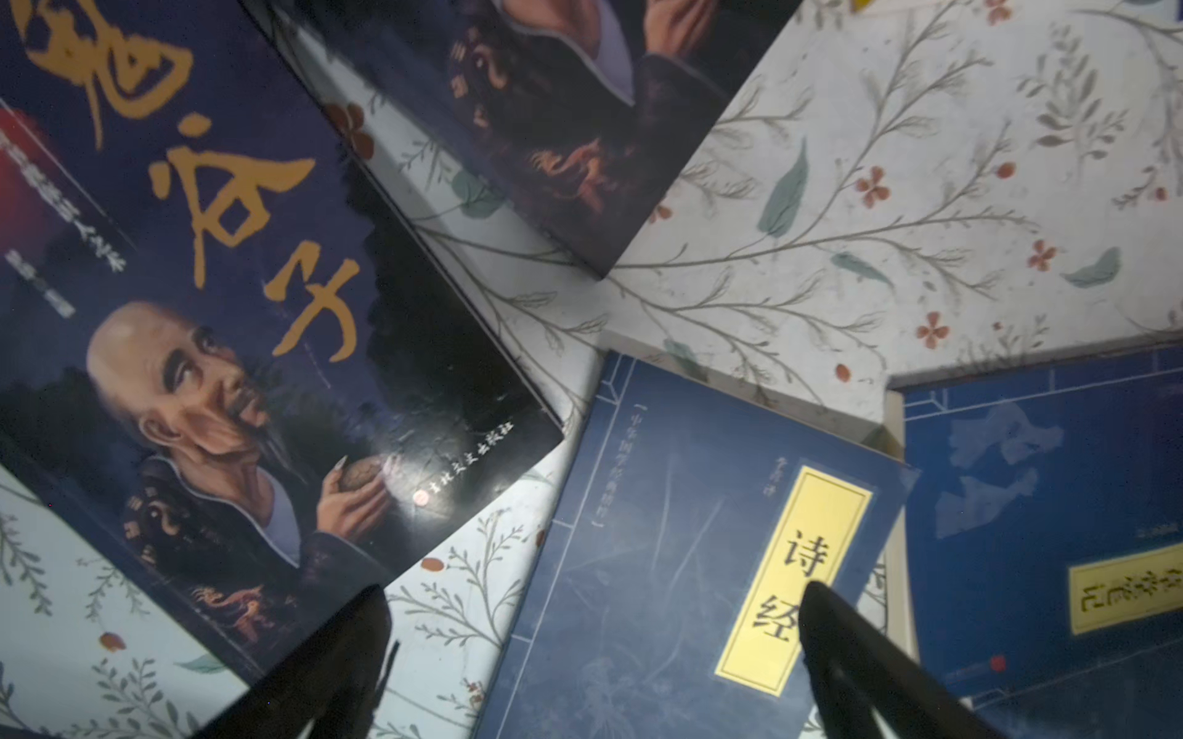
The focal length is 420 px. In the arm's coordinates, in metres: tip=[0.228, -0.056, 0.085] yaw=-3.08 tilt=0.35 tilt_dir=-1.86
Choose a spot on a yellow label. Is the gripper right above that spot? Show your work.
Yellow label: pixel (773, 573)
Going straight down, the gripper lands at: (569, 483)
Gap right in the image ≈ 0.083 m
Gap up in the image ≈ -0.039 m
Image right, in the arm's axes = (cos(yaw), sin(yaw)) = (cos(-3.08), sin(-3.08)) = (-0.998, -0.062)
Image up, in the arm's axes = (-sin(yaw), cos(yaw)) = (0.062, -0.998)
Move = gap right · image right + gap up · image up = 0.083 · (-0.998, -0.062) + (-0.039) · (0.062, -0.998) = (-0.085, 0.034) m
Target = tip + move = (0.228, -0.056) + (-0.085, 0.034) = (0.143, -0.022) m
Distance to move = √((-0.085)² + 0.034²) = 0.092 m
Lined up (within 0.02 m)? 0.092 ≥ 0.02, so no
